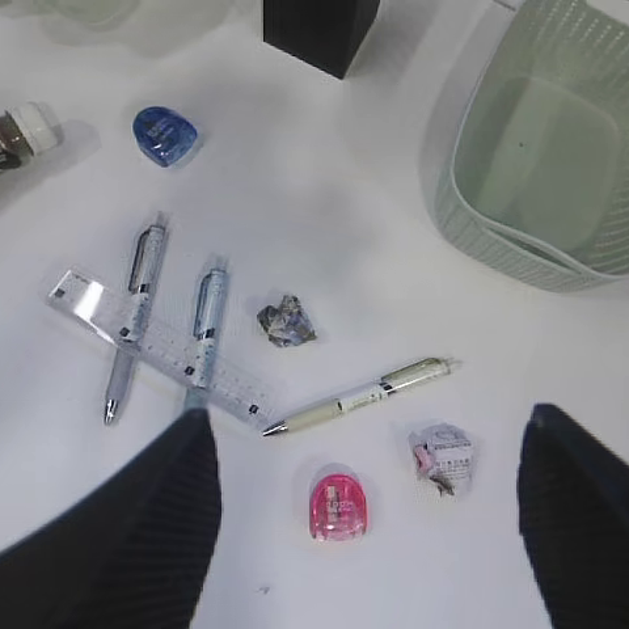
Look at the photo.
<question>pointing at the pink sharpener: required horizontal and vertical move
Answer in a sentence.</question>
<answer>Before approaching the pink sharpener, the arm must first move 1.6 centimetres to the left and 22.3 centimetres down.</answer>
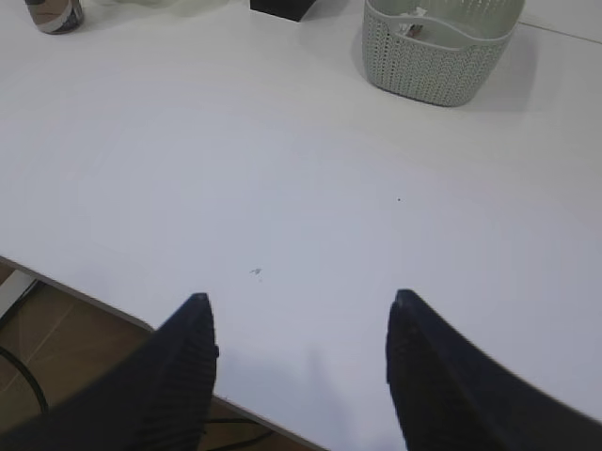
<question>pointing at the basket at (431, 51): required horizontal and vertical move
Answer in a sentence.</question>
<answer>Before approaching the basket, the arm must first move 13.7 centimetres to the right and 2.5 centimetres up.</answer>
